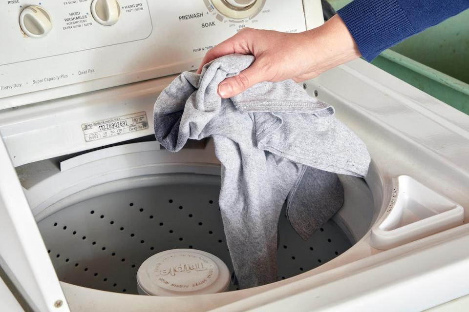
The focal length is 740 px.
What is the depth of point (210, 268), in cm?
95.7
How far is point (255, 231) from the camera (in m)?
0.96
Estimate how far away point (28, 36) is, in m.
0.96
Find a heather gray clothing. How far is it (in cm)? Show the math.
Pixel: (261, 158)
Edges: (202, 70), (314, 230)
Size in the image = √((314 − 202)² + (230 − 70)²) = 195 px
Actual size ≈ 25.0 cm
Distance from the camera = focal length × actual size / size in the image = 740 × 25.0 / 195 = 94.9 cm
